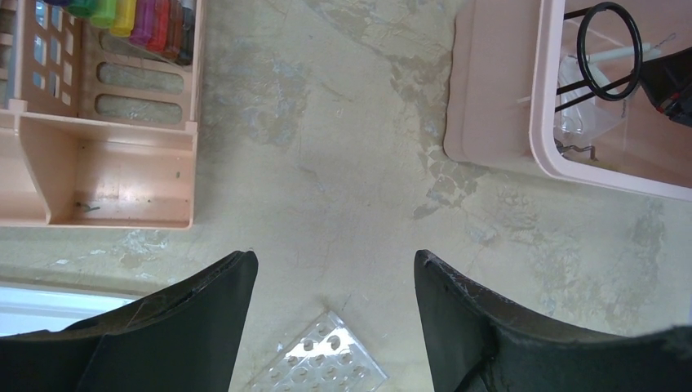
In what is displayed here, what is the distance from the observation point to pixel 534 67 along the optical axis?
0.834 ft

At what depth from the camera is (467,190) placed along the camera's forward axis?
39.6 cm

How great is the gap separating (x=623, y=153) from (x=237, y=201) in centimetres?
46.7

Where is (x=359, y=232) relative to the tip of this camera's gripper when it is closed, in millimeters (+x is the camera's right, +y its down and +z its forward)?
(16, 7, 198)

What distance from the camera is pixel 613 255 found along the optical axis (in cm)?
50.5

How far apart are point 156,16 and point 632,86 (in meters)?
0.386

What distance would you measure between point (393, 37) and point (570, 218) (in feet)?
1.091

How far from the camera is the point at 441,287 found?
0.106m

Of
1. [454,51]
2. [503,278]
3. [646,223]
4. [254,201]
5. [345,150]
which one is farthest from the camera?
[646,223]

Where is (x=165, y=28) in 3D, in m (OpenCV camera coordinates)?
(-0.131, -0.119, 0.243)

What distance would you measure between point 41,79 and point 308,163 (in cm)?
18.9

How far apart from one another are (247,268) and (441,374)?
0.080 meters

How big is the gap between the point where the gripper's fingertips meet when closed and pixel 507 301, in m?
0.075

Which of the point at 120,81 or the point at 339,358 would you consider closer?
the point at 120,81

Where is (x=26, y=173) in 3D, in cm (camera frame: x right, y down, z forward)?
(-21.0, -1.7, 22.4)

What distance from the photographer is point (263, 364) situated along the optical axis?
1.026ft

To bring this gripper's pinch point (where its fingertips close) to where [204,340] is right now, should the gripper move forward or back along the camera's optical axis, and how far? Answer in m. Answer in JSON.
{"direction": "back", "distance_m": 0.051}

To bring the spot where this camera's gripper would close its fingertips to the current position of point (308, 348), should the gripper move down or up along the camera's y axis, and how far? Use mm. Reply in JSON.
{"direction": "down", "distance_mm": 114}

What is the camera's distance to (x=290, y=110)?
0.317 meters

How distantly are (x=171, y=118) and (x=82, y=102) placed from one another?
2.29 inches

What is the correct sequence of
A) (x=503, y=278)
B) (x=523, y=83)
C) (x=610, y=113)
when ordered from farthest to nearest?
(x=610, y=113), (x=503, y=278), (x=523, y=83)

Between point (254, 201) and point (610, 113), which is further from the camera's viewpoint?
point (610, 113)

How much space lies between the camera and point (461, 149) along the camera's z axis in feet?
1.130

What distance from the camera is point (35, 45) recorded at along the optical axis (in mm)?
190

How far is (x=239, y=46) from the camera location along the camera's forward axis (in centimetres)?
29.8

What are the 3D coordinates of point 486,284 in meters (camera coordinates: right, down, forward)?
(0.160, 0.100, 0.412)

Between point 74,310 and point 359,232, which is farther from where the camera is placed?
point 359,232
